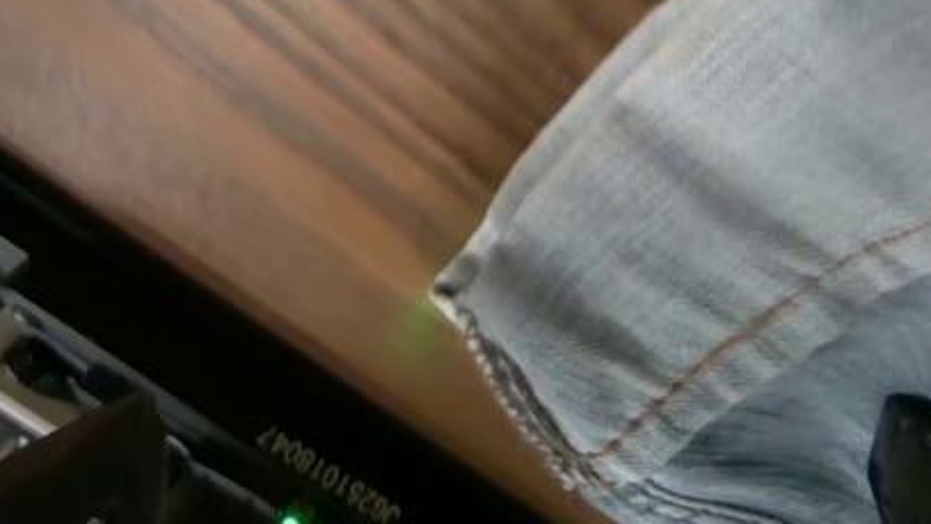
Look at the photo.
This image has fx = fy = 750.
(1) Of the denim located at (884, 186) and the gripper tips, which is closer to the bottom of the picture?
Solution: the gripper tips
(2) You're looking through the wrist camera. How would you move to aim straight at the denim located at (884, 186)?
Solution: right 33 mm / up 41 mm
